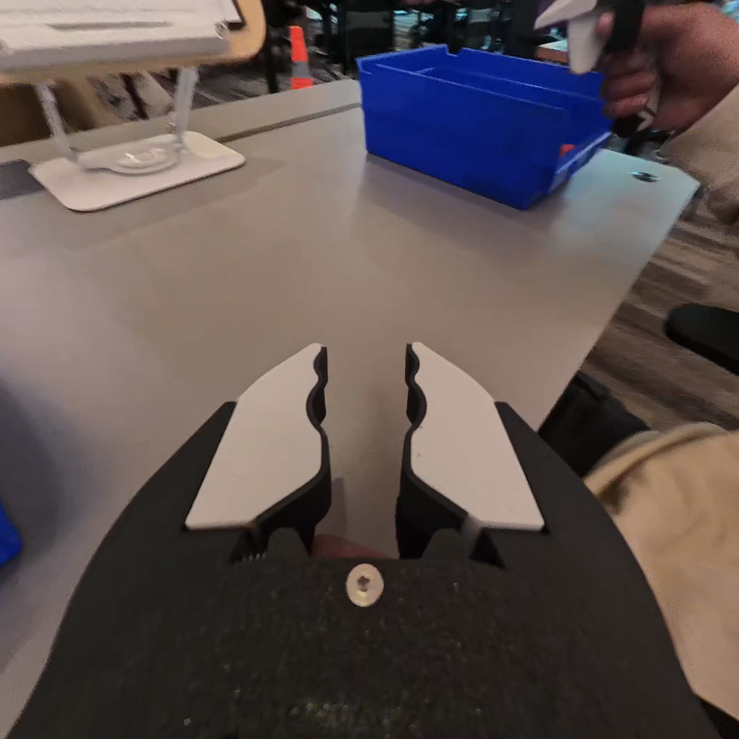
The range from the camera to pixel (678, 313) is 34 cm.
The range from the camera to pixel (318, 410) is 10 cm.
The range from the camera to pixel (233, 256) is 31 cm.
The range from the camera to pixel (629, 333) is 130 cm.
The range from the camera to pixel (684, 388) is 114 cm.
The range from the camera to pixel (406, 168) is 45 cm.
